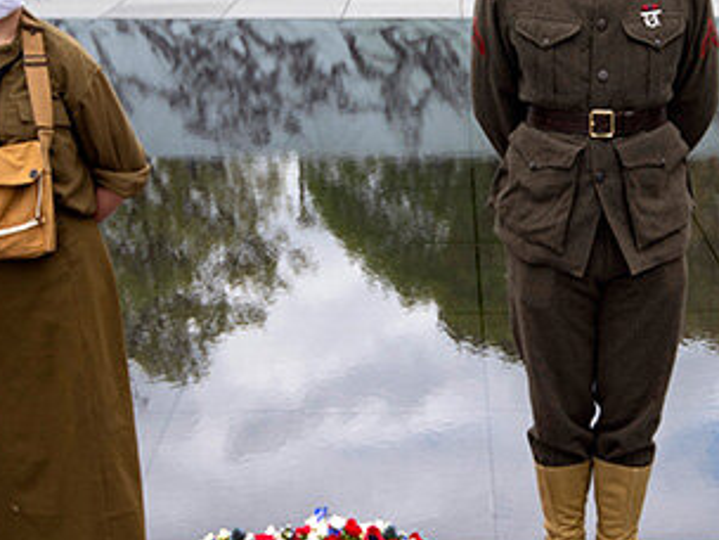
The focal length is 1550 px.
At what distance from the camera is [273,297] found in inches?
264

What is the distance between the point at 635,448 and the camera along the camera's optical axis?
3.95m

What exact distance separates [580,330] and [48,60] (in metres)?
1.48

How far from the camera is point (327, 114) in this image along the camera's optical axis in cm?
997

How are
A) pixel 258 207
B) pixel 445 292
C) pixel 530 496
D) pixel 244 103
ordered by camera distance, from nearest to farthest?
pixel 530 496 → pixel 445 292 → pixel 258 207 → pixel 244 103

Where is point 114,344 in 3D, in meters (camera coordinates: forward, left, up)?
(4.00, 0.63, -0.19)

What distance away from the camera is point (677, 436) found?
5.17 meters

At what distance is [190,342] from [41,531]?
2.24 meters

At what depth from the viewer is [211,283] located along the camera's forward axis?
6852mm

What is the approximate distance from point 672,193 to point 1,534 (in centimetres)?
190

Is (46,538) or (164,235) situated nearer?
(46,538)

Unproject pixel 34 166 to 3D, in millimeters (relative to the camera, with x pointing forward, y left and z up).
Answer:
(3721, 780, 248)

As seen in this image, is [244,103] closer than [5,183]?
No

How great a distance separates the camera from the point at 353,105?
1023 cm

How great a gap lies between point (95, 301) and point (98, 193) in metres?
0.28

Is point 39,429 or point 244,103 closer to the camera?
point 39,429

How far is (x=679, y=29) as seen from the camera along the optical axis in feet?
12.2

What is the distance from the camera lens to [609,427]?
4012 mm

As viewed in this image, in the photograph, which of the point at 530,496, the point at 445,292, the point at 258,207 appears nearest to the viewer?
the point at 530,496

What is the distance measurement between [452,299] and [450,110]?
3.67m

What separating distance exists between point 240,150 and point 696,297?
342 centimetres

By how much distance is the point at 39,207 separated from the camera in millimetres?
3729

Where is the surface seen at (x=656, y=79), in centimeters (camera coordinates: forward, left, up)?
(375, -72, 46)
